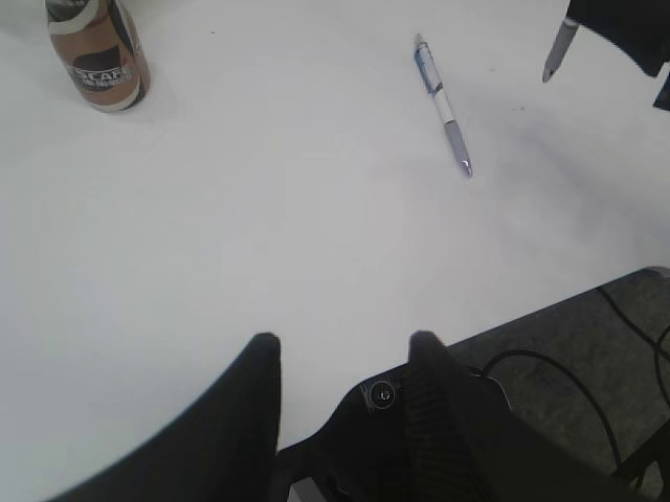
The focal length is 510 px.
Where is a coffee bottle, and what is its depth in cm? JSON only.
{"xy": [94, 33], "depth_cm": 33.5}
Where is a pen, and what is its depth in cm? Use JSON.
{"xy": [422, 52], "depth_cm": 48.7}
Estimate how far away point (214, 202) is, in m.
0.423
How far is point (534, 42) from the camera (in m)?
0.522
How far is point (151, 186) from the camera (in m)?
0.417
